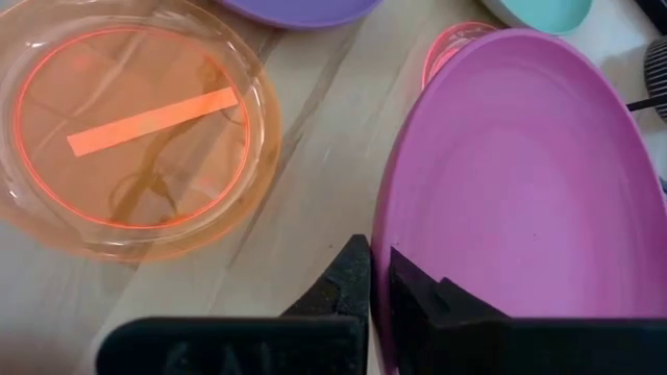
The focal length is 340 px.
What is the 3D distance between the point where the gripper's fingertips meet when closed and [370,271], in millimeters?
28

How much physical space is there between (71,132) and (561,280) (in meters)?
0.26

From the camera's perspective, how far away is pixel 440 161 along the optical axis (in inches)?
5.08

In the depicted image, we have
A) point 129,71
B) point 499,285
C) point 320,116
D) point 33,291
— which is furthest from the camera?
point 320,116

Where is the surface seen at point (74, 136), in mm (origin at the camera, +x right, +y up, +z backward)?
(-143, 29, -183)

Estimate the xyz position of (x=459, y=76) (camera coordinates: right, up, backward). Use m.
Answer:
(0.046, 0.043, -0.128)

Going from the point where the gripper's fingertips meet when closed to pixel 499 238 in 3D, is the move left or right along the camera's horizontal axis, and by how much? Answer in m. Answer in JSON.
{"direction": "right", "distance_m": 0.059}

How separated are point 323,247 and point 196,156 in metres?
0.10

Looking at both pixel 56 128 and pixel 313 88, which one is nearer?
pixel 56 128

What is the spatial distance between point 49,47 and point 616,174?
30.7 centimetres

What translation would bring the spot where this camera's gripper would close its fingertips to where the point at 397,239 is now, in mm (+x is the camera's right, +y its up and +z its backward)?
(10, 1, -7)

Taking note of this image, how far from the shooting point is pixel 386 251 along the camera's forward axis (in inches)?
3.53

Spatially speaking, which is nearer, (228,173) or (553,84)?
(553,84)

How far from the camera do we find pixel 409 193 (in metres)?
0.12

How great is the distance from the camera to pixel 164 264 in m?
0.19

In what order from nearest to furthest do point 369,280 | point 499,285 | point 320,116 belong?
point 369,280 < point 499,285 < point 320,116

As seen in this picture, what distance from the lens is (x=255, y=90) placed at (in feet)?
0.75

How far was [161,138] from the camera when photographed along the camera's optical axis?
201 millimetres

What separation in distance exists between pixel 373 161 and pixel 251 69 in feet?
0.36

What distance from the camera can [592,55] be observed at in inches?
15.80

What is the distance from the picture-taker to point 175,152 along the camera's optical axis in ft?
0.67

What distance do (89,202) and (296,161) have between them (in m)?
0.12

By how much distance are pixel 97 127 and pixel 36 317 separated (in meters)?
0.10

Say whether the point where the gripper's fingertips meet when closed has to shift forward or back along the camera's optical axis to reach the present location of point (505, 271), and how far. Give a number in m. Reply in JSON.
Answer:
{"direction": "forward", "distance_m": 0.035}

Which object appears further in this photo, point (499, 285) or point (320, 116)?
point (320, 116)

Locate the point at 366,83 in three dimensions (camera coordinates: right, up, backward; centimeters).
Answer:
(2.3, 8.3, -26.5)

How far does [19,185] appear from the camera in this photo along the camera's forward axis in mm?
171
